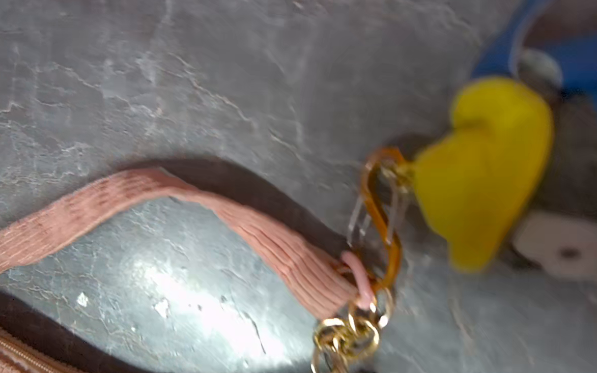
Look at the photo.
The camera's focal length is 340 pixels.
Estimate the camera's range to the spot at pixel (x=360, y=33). About 0.15 metres
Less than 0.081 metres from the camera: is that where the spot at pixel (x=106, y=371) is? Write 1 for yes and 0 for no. 0
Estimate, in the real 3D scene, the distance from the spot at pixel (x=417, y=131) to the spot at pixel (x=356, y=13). About 0.05 metres
